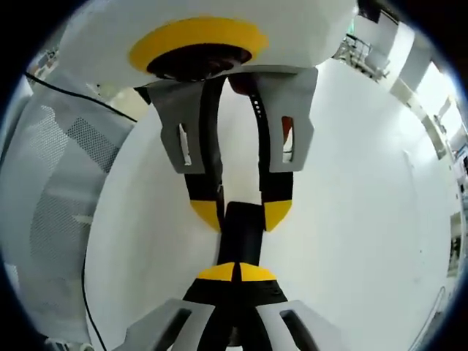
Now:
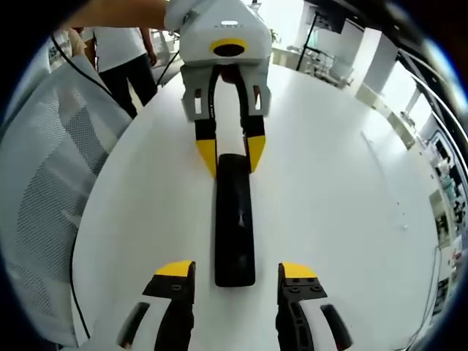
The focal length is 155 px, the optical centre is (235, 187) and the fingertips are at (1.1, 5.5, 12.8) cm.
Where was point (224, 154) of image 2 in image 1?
[235, 202]
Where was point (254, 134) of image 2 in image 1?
[276, 198]
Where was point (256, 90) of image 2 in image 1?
[286, 123]
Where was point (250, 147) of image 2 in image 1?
[267, 212]
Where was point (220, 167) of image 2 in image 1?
[226, 224]
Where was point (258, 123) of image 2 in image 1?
[284, 182]
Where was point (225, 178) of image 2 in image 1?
[231, 243]
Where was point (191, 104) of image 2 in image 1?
[176, 150]
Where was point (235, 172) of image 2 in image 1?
[246, 234]
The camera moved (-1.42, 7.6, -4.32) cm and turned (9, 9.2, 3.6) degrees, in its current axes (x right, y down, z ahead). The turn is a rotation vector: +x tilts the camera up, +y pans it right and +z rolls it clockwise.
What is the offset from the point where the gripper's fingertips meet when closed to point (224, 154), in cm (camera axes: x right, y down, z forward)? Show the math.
In image 1: (235, 202)
Lens distortion: small
Without the rotation = (235, 202) rotated by (-9, -9.2, -3.6) degrees = (211, 228)
Disparity in y = 228 - 154 = 74 px
Pixels from centre = 228 - 187 = 41 px
Depth = (focal length · move down - pixels from centre · move ahead) / disparity = (155 · 7.6 - 41 · (-4.32)) / 74 = (1178 - (-177.12)) / 74 = 1355.12 / 74 = 18.3 cm
Right of the camera = (x - centre x) · depth / focal length = (224 - 235) · 18.3 / 155 = -1.3 cm
Down from the camera = (y - centre y) · depth / focal length = (154 - 187) · 18.3 / 155 = -3.9 cm
From the fingertips = (right, down, depth) - fingertips = (-1.3, -3.9, 18.3) - (1.1, 5.5, 12.8) = (-2.4, -9.4, 5.5) cm
Is that point where the fingertips would close? no
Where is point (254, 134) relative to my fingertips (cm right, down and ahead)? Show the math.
In image 1: (276, 198)
Lens distortion: small
Without the rotation = (276, 198) rotated by (-9, -9.2, -3.6) degrees = (252, 220)
Disparity in y = 220 - 134 = 86 px
Pixels from centre = 220 - 187 = 33 px
Depth = (focal length · move down - pixels from centre · move ahead) / disparity = (155 · 7.6 - 33 · (-4.32)) / 86 = (1178 - (-142.56)) / 86 = 1320.56 / 86 = 15.4 cm
Right of the camera ≈ 2.0 cm
Down from the camera ≈ -5.5 cm
From the fingertips = (right, down, depth) - fingertips = (2.0, -5.5, 15.4) - (1.1, 5.5, 12.8) = (0.9, -11.0, 2.6) cm
Is that point where the fingertips would close? no
